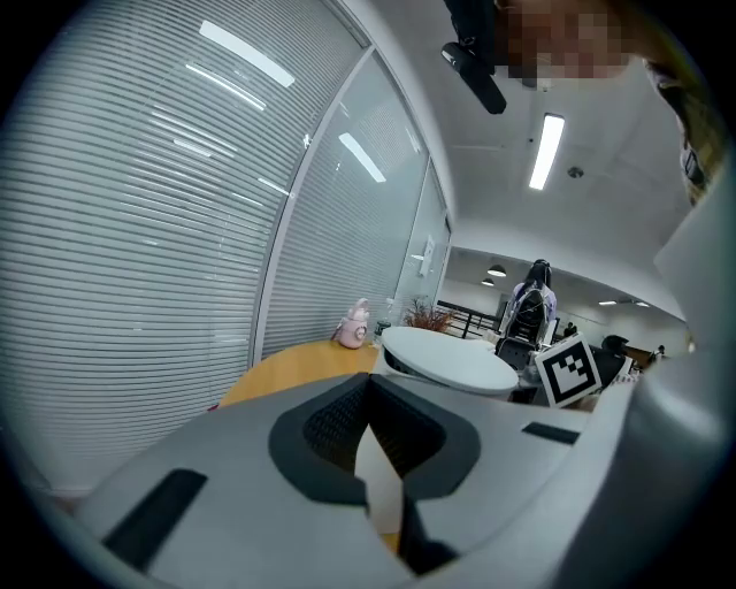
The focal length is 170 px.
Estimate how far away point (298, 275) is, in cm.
65.3
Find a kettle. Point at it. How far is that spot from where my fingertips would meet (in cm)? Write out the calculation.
Where the fingertips would meet: at (380, 372), depth ≈ 11.0 cm
Kettle: at (351, 331), depth ≈ 66.1 cm
Forward = object depth − fingertip depth = 66.1 − 11.0 = 55.1 cm
Right of the fingertips ≈ -7.6 cm
Down from the fingertips ≈ 9.9 cm
Total distance = √(forward² + right² + down²) = √(55.1² + (-7.6)² + 9.9²) = 56.5 cm
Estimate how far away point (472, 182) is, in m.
2.677
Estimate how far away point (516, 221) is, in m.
2.494
